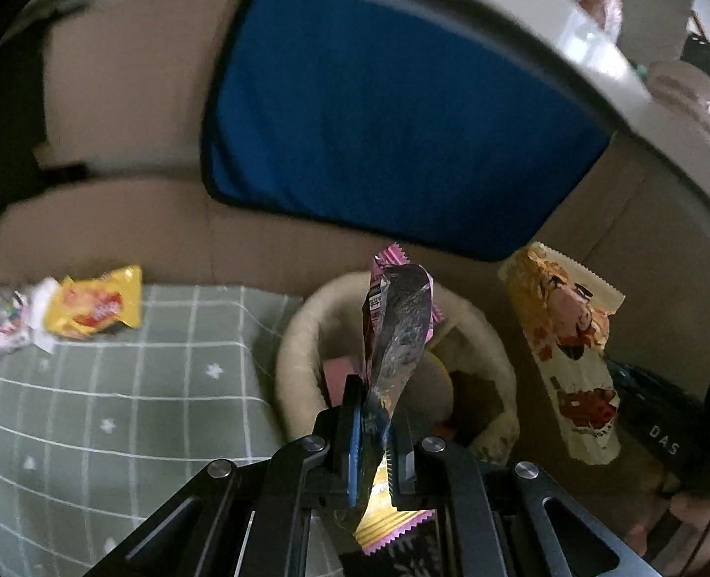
The depth at the blue cushion at (395,108) is 175 millimetres.
The range from the camera to the cream round basket at (296,360) is 231 millimetres.
In the comparison between the green checked tablecloth at (121,394) and point (346,457), the closer to the camera is point (346,457).
Between point (177,239) and point (544,353), the nearer to the camera turns out to be point (544,353).
In this photo, of point (315,458) and point (494,212), the one closer to the camera is point (315,458).
Between point (162,109) and point (288,469), the nearer to the camera turns out to be point (288,469).
